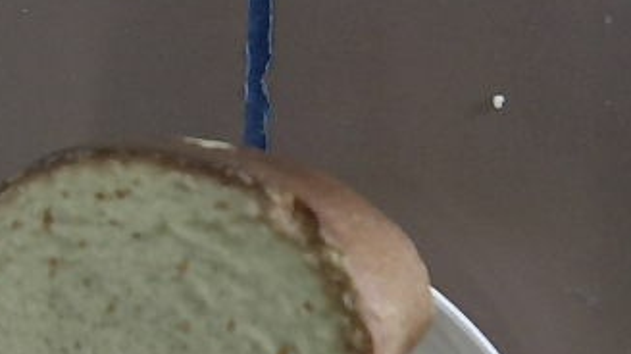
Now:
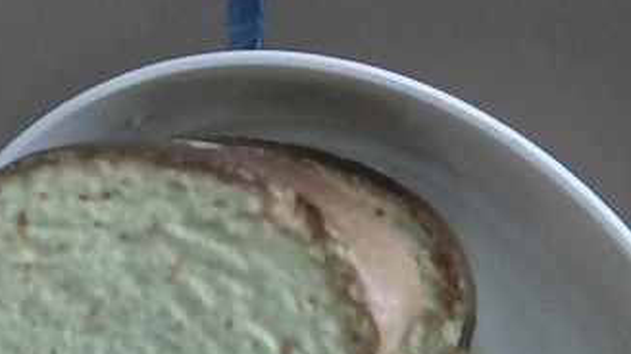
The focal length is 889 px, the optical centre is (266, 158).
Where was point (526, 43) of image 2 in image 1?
[447, 206]
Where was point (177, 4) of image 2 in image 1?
hidden
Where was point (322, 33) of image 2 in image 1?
hidden
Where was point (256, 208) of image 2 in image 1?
moved
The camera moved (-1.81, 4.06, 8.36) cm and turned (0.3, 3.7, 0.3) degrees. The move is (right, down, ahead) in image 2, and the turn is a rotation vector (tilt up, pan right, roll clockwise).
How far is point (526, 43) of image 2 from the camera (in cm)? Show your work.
Same point in image 1: (447, 206)
Lens distortion: small
Corrected for the turn = (447, 206) rotated by (-0.3, -3.7, -0.3) degrees = (388, 209)
Shift in y = 209 − 43 = 166 px
Pixels from centre = 209 − 158 = 51 px
Depth = (focal length × move down − pixels from centre × move ahead) ÷ shift = (889 × 4.06 − 51 × 8.36) ÷ 166 = (3609.34 − 426.36) ÷ 166 = 3182.98 ÷ 166 = 19.2 cm
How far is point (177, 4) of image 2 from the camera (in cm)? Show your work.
Same point in image 1: hidden, so can't triangulate
Estimated depth ≈ 22.2 cm
